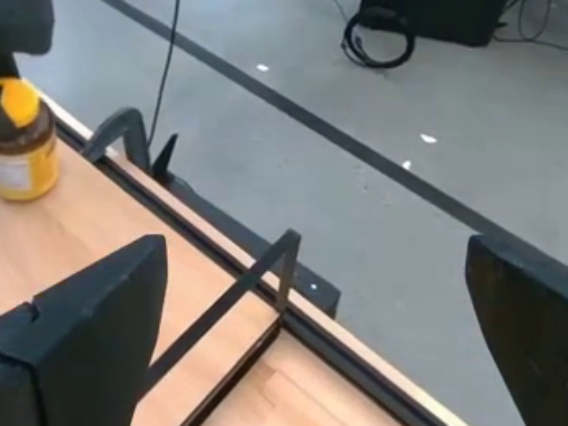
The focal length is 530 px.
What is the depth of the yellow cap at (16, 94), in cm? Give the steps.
Physical size ≈ 4.4 cm
Opposite edges: (8, 78), (30, 122)
Size in pixels = √((30 - 8)² + (122 - 78)²) = 49 px
Distance from the camera = focal length × physical size / size in pixels = 530 × 4.4 / 49 = 47.6 cm
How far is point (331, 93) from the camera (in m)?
2.131
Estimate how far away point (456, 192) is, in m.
1.823
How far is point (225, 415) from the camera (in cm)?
47.9
